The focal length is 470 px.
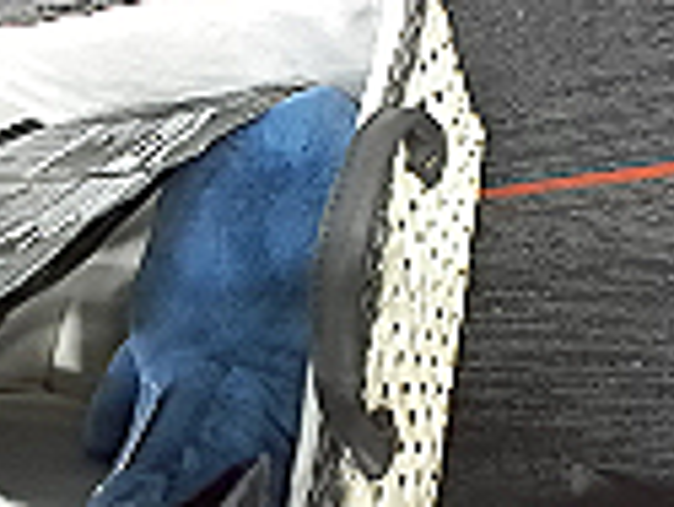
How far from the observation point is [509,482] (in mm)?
286

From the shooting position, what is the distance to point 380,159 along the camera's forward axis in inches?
5.56

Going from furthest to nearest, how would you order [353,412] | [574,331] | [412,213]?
[574,331], [412,213], [353,412]

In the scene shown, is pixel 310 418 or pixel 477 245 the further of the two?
pixel 477 245

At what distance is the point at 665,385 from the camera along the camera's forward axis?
264 millimetres

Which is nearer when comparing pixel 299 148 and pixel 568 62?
pixel 299 148

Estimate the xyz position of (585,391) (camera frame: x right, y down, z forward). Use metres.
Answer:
(0.149, 0.082, 0.280)

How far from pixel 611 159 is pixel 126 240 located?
40.3 cm

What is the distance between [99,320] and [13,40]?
0.804 feet

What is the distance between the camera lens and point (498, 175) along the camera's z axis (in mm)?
330

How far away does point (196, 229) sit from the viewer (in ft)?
0.81

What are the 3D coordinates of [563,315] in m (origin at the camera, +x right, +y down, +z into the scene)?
(0.142, 0.039, 0.294)

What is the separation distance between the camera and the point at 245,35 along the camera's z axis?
0.845ft

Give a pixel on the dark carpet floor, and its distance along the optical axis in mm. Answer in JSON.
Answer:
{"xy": [655, 310], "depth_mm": 274}

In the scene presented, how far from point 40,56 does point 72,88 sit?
0.120ft

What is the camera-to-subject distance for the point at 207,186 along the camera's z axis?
0.809ft

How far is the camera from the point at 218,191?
0.801ft
